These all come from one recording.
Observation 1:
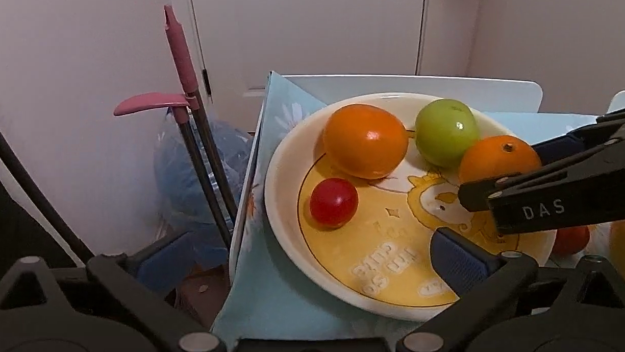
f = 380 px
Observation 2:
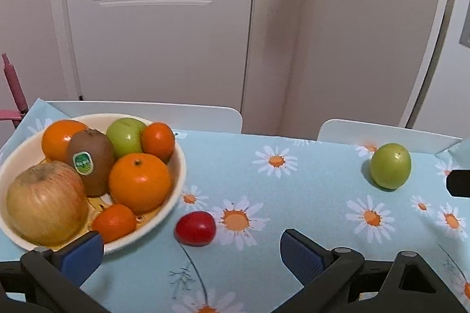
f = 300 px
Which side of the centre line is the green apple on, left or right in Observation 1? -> right
